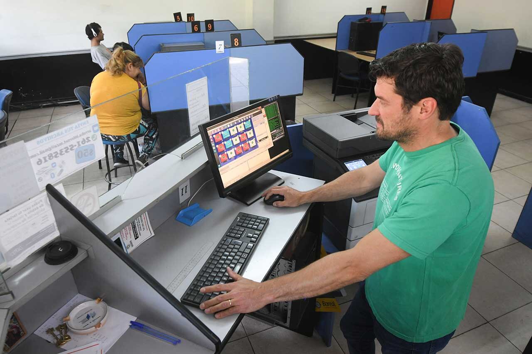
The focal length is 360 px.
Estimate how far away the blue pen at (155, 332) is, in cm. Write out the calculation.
Edge pixels: (129, 322), (179, 343)
Real span across the view ~ 15.3 cm
Apparent span = sqrt((179 - 129)**2 + (343 - 322)**2) = 54 px
Distance = focal length * real span / apparent span = 360 * 15.3 / 54 = 102.0 cm
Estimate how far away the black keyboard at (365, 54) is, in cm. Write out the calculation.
Edge pixels: (356, 51), (375, 56)
Real span across the view ~ 28.5 cm
Apparent span = sqrt((375 - 356)**2 + (56 - 51)**2) = 20 px
Distance = focal length * real span / apparent span = 360 * 28.5 / 20 = 513.0 cm
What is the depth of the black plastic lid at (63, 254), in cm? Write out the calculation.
Edge pixels: (44, 258), (77, 246)
Real span across the view ~ 9.1 cm
Apparent span = sqrt((77 - 44)**2 + (258 - 246)**2) = 35 px
Distance = focal length * real span / apparent span = 360 * 9.1 / 35 = 93.6 cm
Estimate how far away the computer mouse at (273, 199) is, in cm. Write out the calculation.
Edge pixels: (264, 202), (283, 195)
Real span across the view ~ 9.3 cm
Apparent span = sqrt((283 - 264)**2 + (202 - 195)**2) = 20 px
Distance = focal length * real span / apparent span = 360 * 9.3 / 20 = 167.4 cm
